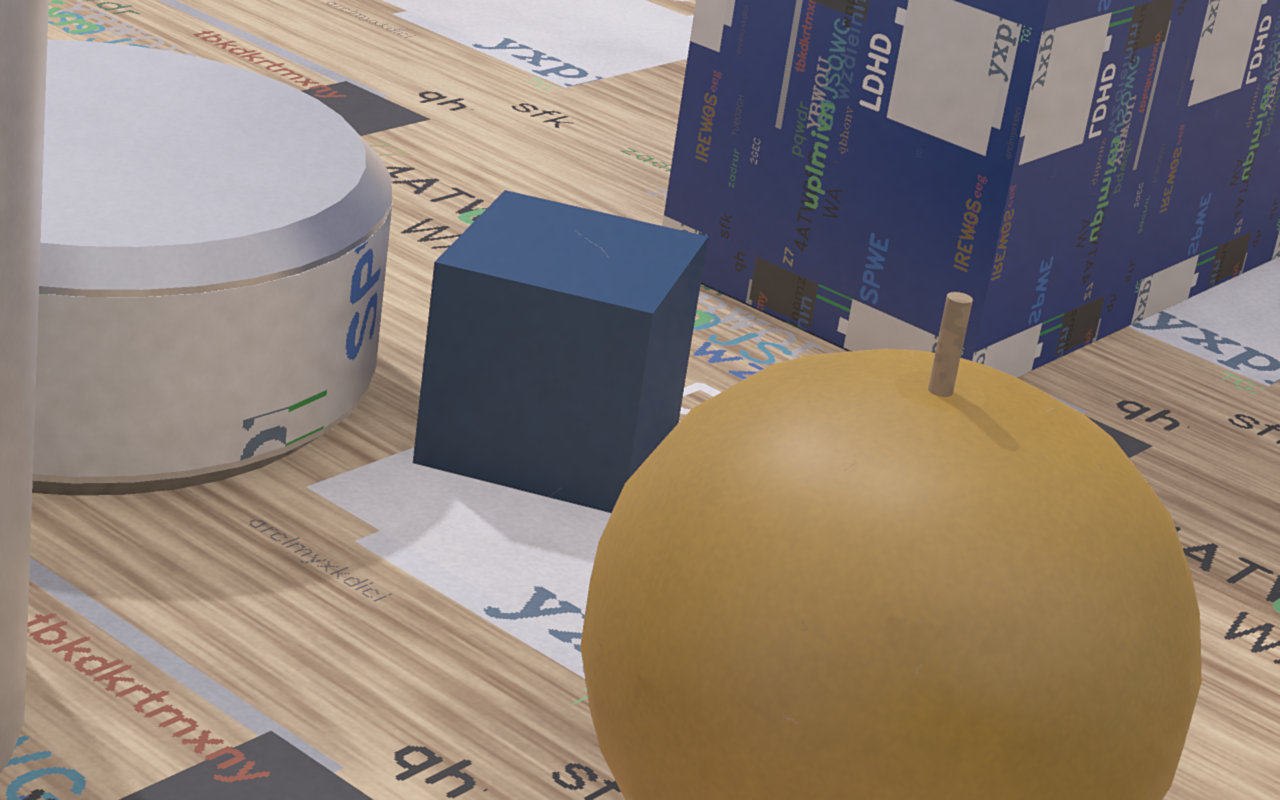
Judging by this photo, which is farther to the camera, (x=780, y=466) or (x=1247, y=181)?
(x=1247, y=181)

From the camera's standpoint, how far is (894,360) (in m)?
0.256

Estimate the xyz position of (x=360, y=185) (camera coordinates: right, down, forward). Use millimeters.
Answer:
(-38, -29, 341)

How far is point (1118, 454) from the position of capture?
0.828ft

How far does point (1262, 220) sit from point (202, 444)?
0.695 feet

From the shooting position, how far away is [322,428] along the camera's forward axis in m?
0.340

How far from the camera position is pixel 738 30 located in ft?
1.297

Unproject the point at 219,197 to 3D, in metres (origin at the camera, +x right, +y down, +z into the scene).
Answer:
(-0.055, -0.026, 0.329)

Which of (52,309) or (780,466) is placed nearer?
(780,466)

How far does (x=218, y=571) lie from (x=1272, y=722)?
132mm

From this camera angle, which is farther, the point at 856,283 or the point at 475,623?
the point at 856,283

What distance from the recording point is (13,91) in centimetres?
23.4

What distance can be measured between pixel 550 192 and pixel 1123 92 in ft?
0.350

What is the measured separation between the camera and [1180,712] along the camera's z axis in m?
0.246

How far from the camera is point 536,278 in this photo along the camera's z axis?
0.332 meters

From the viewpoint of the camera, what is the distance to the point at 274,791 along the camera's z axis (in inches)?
10.75

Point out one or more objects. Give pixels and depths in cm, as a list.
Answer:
- cube [556, 348]: 33.2 cm

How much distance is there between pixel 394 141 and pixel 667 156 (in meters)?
0.051
